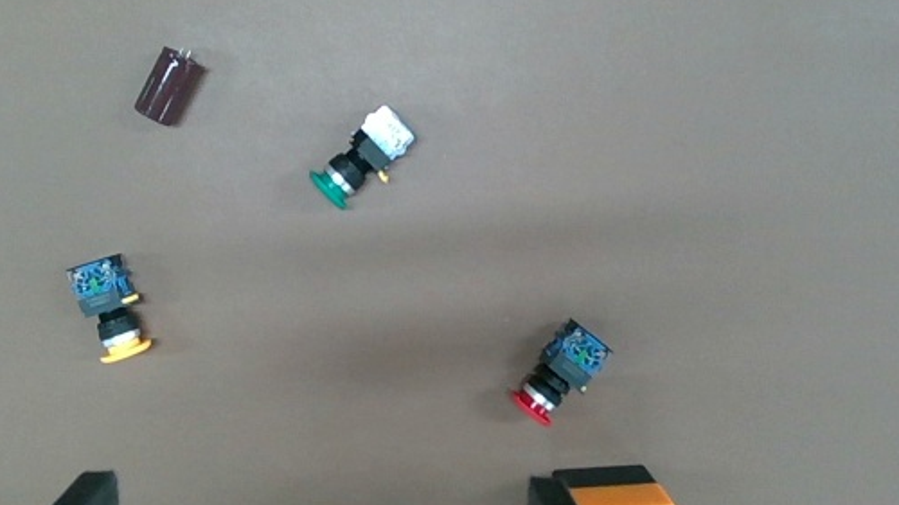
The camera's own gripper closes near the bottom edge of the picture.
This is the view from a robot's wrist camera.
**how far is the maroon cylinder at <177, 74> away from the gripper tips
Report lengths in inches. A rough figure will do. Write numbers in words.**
Sixteen inches

